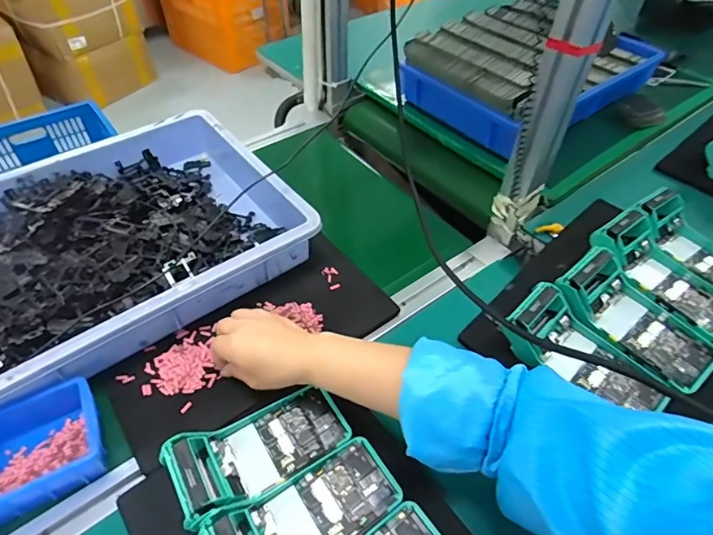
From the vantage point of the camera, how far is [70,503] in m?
0.45

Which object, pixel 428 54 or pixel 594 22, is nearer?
pixel 594 22

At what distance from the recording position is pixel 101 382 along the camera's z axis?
51.9cm

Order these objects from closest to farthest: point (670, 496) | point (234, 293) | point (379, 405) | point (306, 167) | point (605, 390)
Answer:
point (670, 496) < point (379, 405) < point (605, 390) < point (234, 293) < point (306, 167)

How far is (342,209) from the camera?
104.4 cm

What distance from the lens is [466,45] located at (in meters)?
0.76

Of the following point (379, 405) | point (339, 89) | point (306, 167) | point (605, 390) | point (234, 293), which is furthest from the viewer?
point (306, 167)

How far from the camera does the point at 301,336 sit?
470 mm

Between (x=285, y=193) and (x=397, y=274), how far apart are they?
1.684 ft

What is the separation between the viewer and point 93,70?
2042 mm

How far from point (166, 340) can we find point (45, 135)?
136.3cm

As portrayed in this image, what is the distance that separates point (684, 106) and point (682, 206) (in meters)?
0.41

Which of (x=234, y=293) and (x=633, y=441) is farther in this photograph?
(x=234, y=293)

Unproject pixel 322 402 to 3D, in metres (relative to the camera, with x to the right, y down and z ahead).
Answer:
(-0.037, 0.144, 0.496)

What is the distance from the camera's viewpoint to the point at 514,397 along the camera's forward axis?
0.38m

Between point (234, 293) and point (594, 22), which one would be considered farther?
point (234, 293)

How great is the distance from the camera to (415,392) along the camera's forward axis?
0.40 meters

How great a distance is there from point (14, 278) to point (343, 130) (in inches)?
25.17

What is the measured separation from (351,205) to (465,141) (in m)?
0.32

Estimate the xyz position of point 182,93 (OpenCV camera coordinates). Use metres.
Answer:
(-0.950, -0.945, 2.441)

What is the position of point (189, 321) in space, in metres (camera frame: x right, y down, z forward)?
(-0.205, 0.066, 0.559)

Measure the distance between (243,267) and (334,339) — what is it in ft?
0.53

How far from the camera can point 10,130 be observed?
144.4 cm
